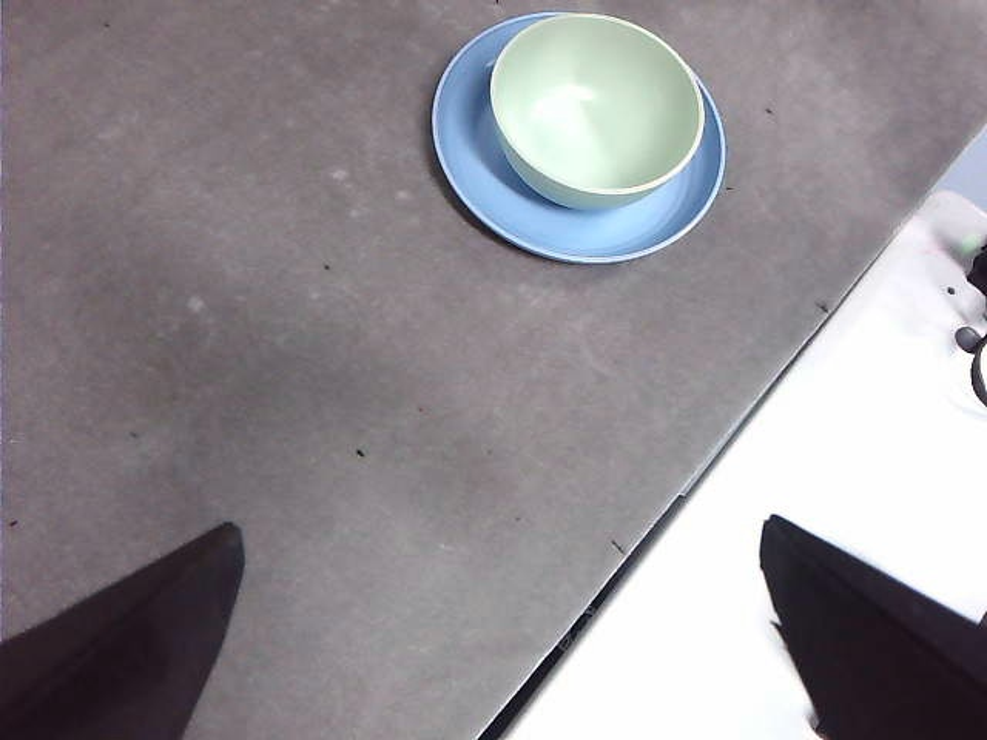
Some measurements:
do the fingertips overshoot the green bowl at (597, 100) when the gripper goes 7.4 inches forward? (Y/N) N
is the blue plate at (557, 232) on the left of the claw? (Y/N) N
Starting at the blue plate at (557, 232) in the picture, would you move down or up to reach the green bowl at (597, 100)? up
So in this frame, is the gripper off to the left or the right of the green bowl at (597, 100)? left
Picture the gripper moving 30 inches forward the way it points: would its fingertips end up past the blue plate at (557, 232)? (Y/N) Y
